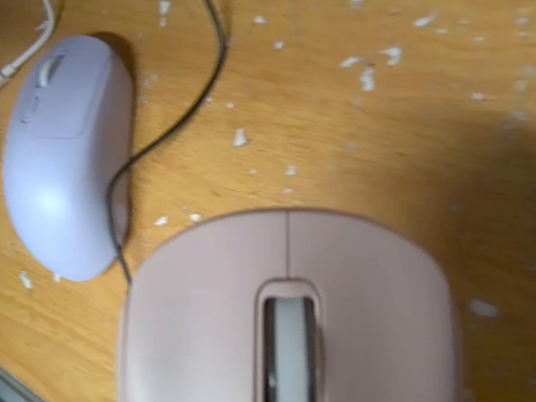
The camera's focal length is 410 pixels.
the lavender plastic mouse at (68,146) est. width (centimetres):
5.1
